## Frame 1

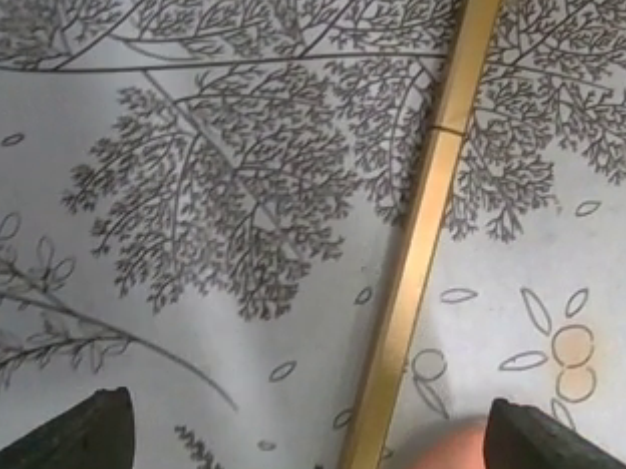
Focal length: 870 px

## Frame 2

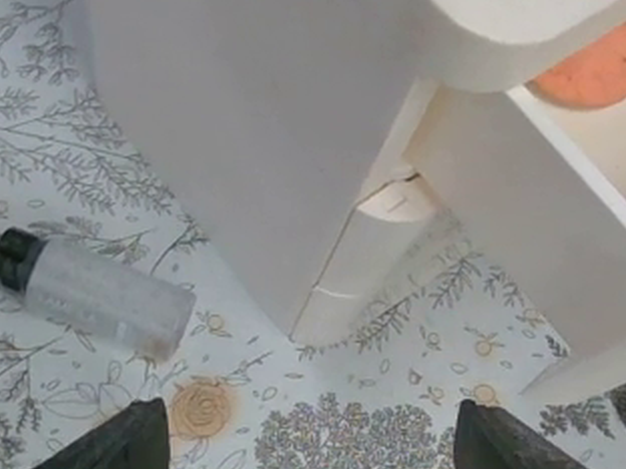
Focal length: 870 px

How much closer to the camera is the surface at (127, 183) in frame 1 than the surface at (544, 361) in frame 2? 284 mm.
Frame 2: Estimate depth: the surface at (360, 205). Approx. 288 mm.
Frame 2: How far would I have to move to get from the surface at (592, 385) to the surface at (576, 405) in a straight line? Approx. 190 mm.
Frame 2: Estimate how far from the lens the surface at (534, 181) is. Approx. 235 mm.
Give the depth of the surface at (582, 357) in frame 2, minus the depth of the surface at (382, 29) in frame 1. 79 mm.
